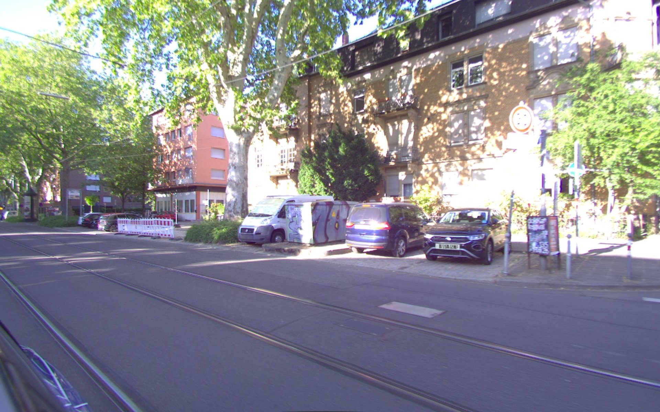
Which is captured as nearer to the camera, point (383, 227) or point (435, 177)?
point (383, 227)

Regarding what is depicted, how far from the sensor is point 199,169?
4417 centimetres

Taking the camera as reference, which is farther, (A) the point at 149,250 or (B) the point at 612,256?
(A) the point at 149,250

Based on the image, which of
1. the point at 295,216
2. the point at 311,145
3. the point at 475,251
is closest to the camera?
the point at 475,251

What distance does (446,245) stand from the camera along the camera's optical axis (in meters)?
9.26

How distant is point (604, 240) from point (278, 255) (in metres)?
13.4

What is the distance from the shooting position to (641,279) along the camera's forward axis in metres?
6.90

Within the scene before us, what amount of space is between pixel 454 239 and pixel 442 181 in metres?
14.1

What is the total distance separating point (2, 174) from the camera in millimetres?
65630

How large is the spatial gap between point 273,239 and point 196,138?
112 ft

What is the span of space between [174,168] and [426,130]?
122 feet

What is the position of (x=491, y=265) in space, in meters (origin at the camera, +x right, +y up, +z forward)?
(4.50, -1.61, 9.25)

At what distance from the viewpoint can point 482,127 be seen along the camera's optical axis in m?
20.8

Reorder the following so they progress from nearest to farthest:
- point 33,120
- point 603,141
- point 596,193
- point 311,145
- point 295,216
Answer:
1. point 295,216
2. point 603,141
3. point 596,193
4. point 311,145
5. point 33,120

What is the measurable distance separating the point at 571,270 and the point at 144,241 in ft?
67.4

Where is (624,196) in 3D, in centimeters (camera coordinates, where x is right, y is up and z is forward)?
(1227, 33, 1405)

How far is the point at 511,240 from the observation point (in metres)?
11.4

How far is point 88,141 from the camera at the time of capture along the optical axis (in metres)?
35.2

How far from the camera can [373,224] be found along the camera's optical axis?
10.6 meters

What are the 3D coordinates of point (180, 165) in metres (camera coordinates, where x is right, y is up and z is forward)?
(-19.50, 5.19, 46.52)

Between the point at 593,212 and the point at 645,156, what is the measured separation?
347 cm

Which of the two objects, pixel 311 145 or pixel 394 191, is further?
pixel 311 145

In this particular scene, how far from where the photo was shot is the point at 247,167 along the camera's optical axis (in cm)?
1847
